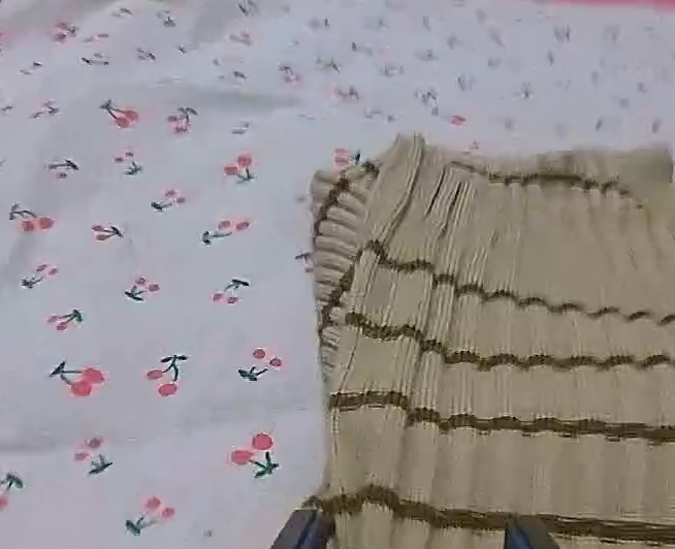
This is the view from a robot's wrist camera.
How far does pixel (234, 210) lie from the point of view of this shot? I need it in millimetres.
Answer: ~310 millimetres.
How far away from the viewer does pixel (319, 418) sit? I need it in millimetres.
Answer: ~227 millimetres.
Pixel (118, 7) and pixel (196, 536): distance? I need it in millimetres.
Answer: ~345 millimetres.
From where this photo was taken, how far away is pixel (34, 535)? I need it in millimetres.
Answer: ~193 millimetres.
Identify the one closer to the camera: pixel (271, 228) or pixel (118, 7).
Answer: Pixel (271, 228).
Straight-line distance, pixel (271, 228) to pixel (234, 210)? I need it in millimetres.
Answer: ~21 millimetres.
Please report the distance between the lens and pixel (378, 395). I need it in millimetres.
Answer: ~203 millimetres.
